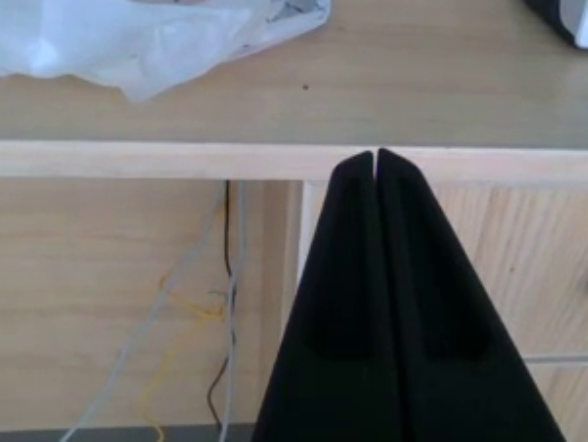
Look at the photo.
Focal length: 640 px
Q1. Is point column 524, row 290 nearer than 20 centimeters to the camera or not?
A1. No

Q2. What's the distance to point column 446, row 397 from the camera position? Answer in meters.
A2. Around 0.069 meters

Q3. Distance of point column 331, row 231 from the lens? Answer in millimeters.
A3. Around 92 millimeters

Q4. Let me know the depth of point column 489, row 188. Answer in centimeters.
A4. Around 28.8 centimeters

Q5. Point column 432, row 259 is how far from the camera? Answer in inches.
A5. Around 3.5 inches

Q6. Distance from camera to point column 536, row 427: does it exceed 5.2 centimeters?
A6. Yes

